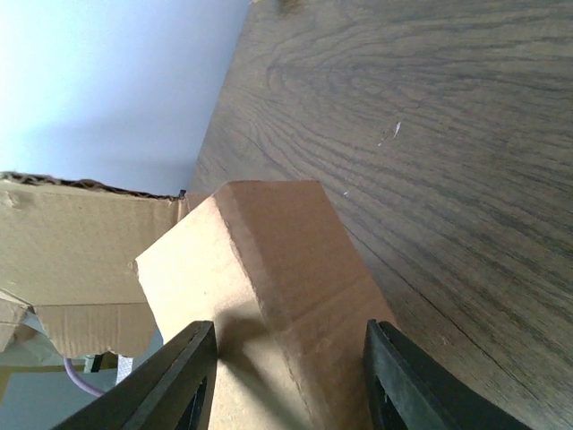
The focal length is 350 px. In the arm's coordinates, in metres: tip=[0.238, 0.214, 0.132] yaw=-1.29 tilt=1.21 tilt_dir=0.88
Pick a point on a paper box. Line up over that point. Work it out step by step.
Paper box: pixel (263, 262)
Where the gripper would land: (290, 341)
Error right in the image ≈ 0.006 m (measured parallel to the ground, though from here the point appears left of the landing spot)
Error up in the image ≈ 0.018 m
Image right, in the arm's axes = (cos(yaw), sin(yaw)) = (cos(-1.29), sin(-1.29)) = (0.277, -0.961)
Image up, in the arm's axes = (-sin(yaw), cos(yaw)) = (0.961, 0.277)
Move = error right · image right + error up · image up = 0.006 · (0.277, -0.961) + 0.018 · (0.961, 0.277) = (0.019, -0.001) m
Goal = tip + move = (0.238, 0.214) + (0.019, -0.001) = (0.257, 0.213) m
Distance to move = √(0.019² + (-0.001)²) = 0.019 m
Lined up to begin with (within 0.02 m)? 0.019 < 0.02, so yes
